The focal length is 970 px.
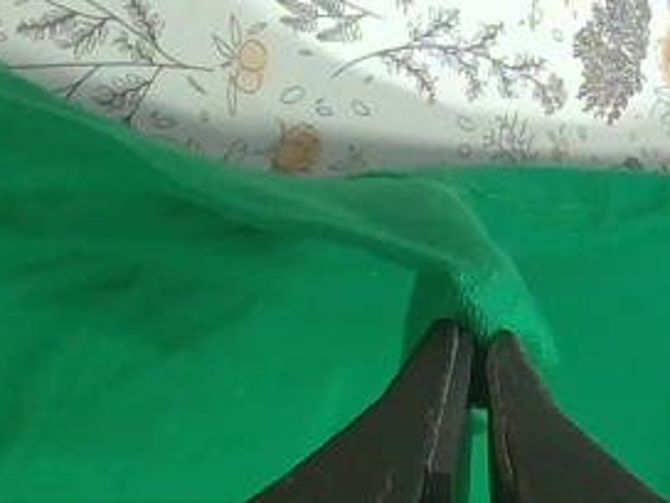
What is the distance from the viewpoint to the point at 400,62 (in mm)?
368

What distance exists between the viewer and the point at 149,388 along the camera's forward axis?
13.56 inches

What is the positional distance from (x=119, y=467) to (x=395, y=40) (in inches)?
7.11

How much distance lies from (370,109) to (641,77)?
6.64 inches

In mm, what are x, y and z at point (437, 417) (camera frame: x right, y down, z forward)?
(11, 17, 102)

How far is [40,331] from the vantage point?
0.313 meters

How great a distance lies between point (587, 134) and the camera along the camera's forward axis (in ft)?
1.459

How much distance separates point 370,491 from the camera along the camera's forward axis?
83 mm

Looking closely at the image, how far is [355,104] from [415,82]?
29 millimetres

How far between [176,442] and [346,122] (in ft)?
0.426

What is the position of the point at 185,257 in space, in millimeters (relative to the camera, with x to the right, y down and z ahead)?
(-49, 2, 334)

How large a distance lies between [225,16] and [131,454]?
15.2 cm

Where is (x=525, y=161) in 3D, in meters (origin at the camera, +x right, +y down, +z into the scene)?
(0.086, -0.040, 0.425)

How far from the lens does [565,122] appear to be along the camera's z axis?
43.2 centimetres

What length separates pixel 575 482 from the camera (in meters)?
0.083

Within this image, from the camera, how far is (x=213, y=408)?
0.362m

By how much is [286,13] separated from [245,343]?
0.119 metres

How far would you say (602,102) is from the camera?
1.459 feet
